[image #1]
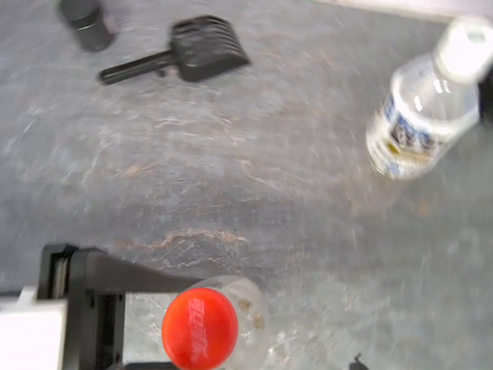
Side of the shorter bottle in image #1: right.
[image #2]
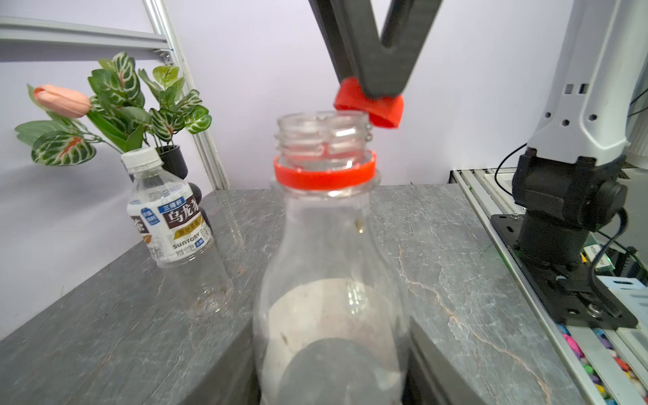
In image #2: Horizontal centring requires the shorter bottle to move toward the right.
